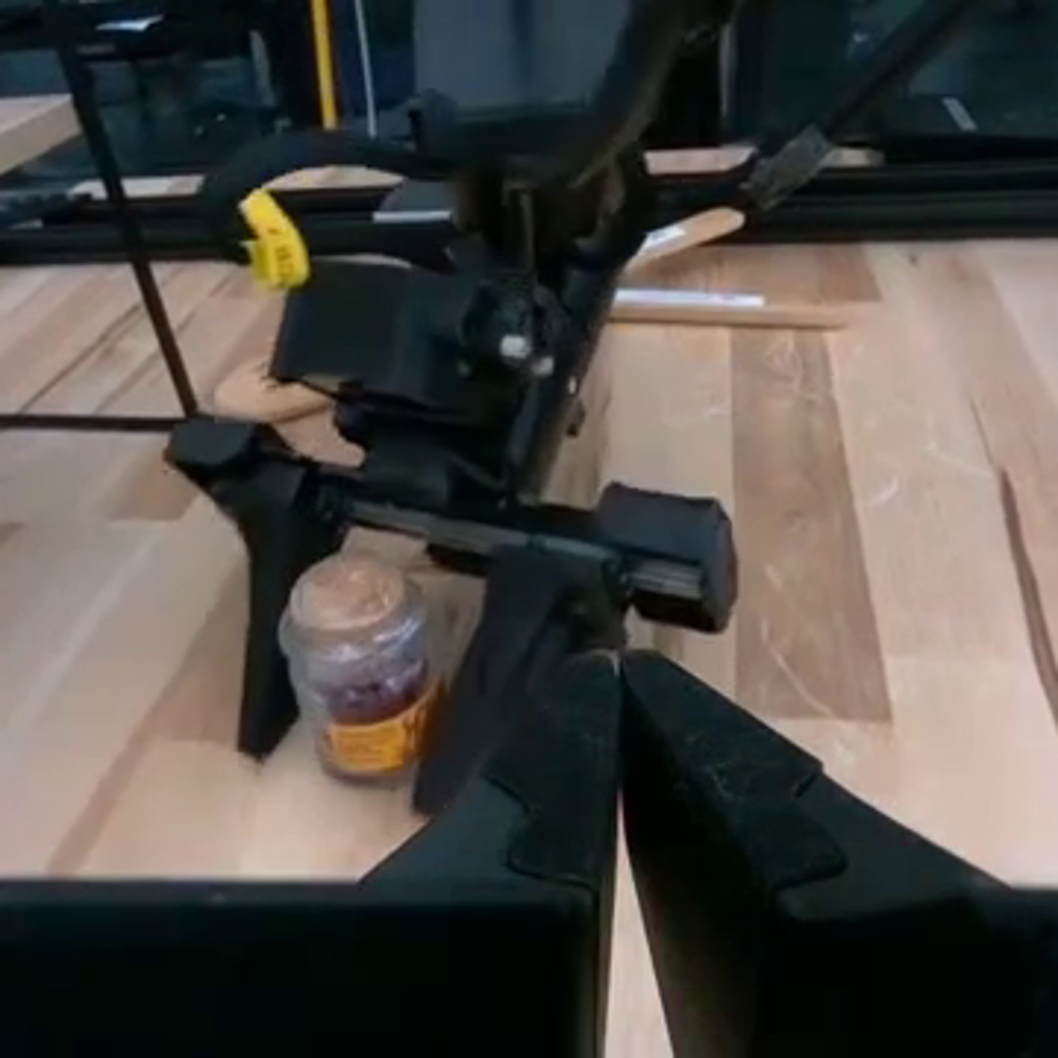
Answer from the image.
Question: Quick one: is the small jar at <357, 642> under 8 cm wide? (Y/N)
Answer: Y

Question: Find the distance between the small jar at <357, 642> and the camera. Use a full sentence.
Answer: The camera's distance to the small jar at <357, 642> comes out to 25.2 cm.

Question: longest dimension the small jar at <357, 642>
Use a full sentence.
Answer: The maximum extent of the small jar at <357, 642> is roughly 6.5 cm.

